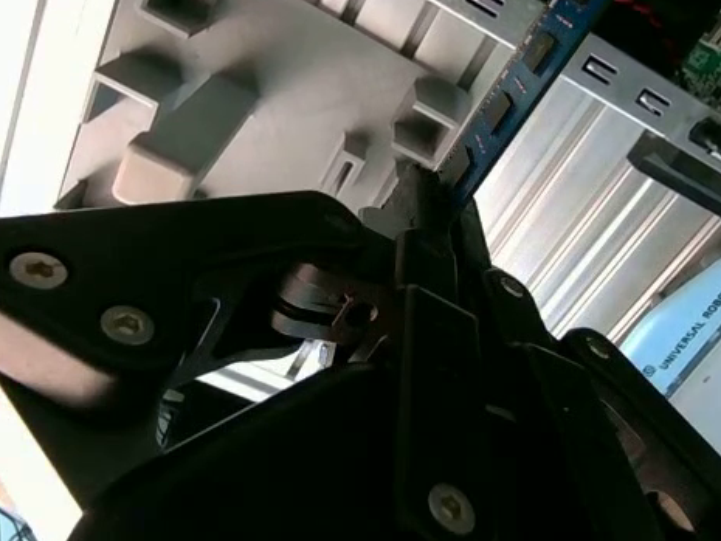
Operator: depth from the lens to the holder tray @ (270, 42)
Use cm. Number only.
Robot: 35.5
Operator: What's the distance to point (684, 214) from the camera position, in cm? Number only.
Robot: 39.9
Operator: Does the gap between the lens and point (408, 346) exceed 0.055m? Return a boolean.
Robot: True
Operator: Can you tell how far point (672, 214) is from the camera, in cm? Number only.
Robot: 40.0
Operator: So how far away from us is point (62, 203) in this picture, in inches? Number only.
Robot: 15.1
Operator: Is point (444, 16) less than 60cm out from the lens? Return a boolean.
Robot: True
